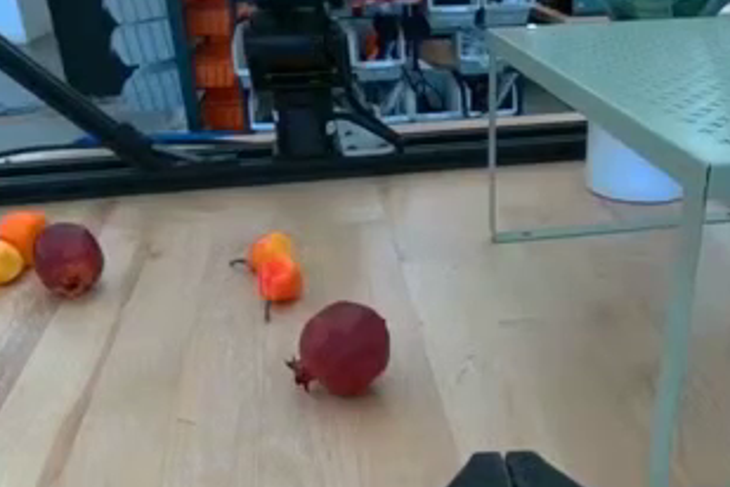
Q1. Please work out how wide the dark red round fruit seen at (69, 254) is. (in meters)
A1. 0.045

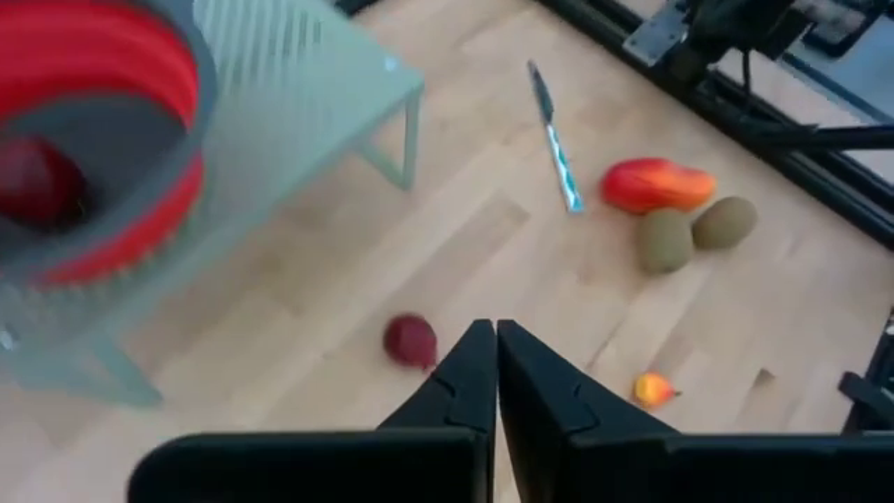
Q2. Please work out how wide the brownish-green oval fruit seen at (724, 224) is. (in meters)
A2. 0.047

